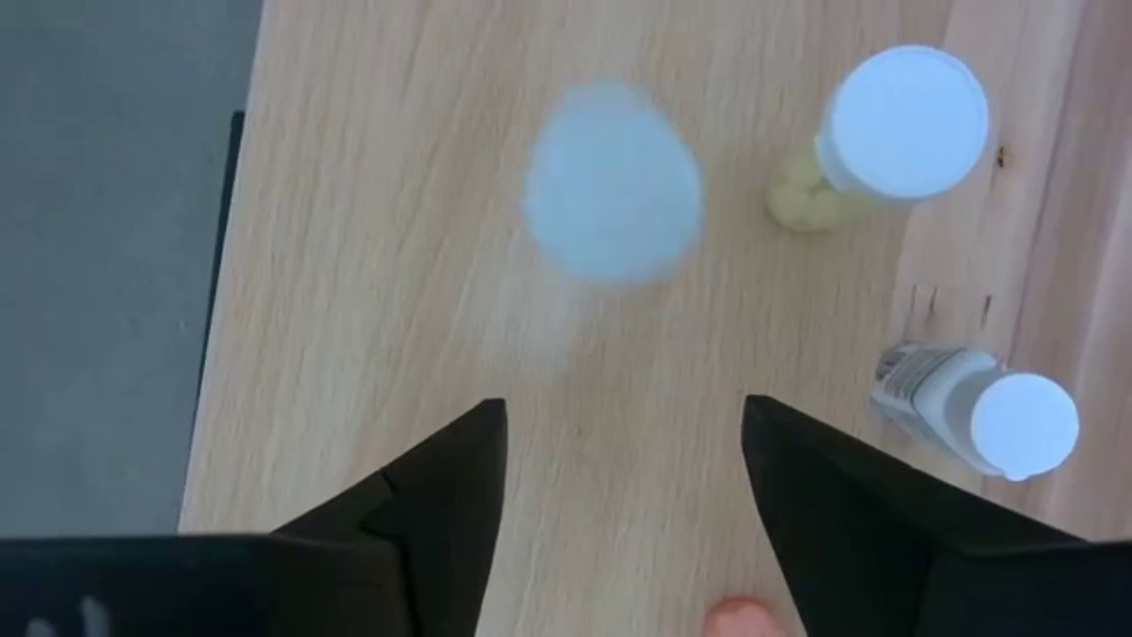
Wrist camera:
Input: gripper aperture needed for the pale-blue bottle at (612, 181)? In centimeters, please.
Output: 4.9
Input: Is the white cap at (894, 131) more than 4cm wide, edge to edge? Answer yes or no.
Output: no
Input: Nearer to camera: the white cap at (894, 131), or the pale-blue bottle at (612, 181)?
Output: white cap
